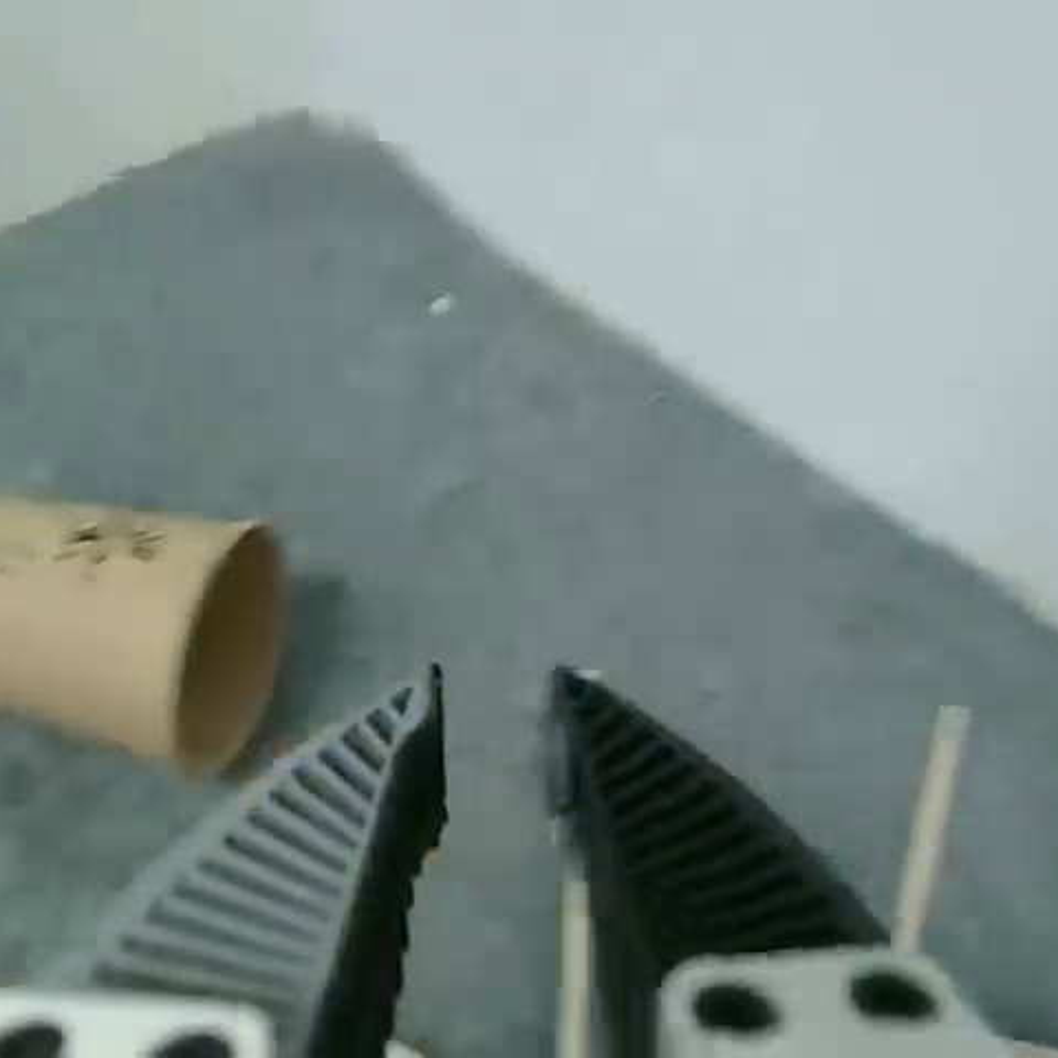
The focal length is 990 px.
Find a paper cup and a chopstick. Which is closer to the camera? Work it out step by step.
Paper cup: pixel (73, 620), depth ≈ 27.0 cm
Chopstick: pixel (929, 805), depth ≈ 35.4 cm
Comparison: 27.0 < 35.4
Closer to the camera: paper cup
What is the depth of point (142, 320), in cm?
38.7
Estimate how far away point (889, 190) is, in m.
0.34
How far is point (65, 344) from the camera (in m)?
0.37
